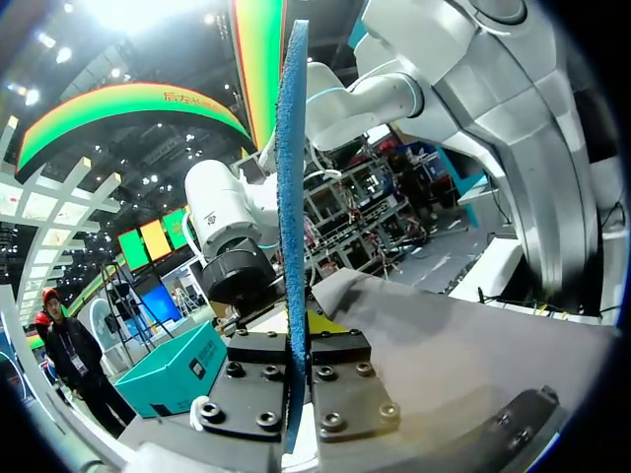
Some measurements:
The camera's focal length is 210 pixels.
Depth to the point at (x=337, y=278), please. 36.0 in
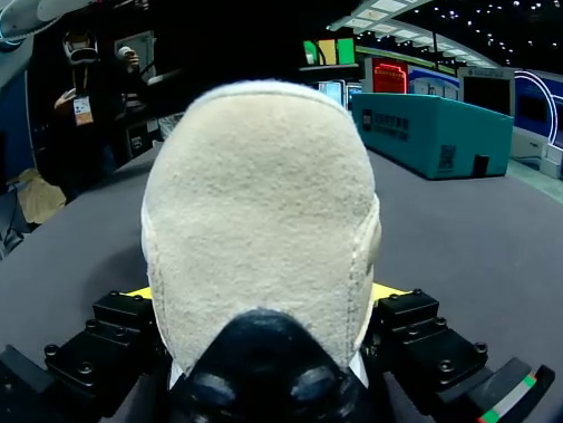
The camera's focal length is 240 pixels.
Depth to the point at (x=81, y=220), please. 9.2 in
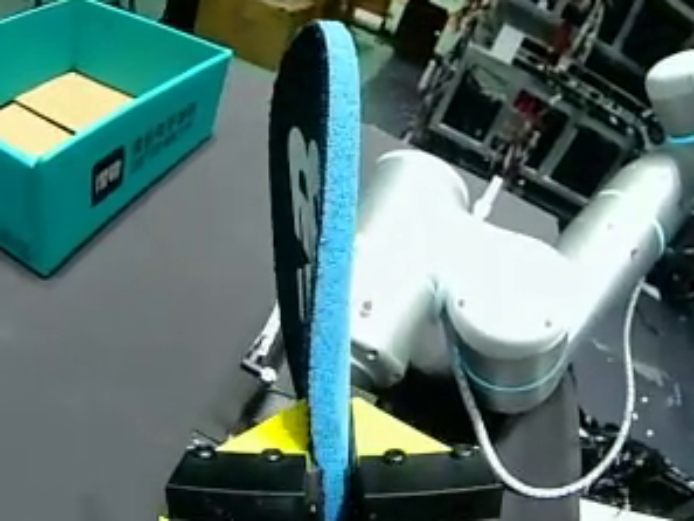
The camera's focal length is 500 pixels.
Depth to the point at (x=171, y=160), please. 24.1 in
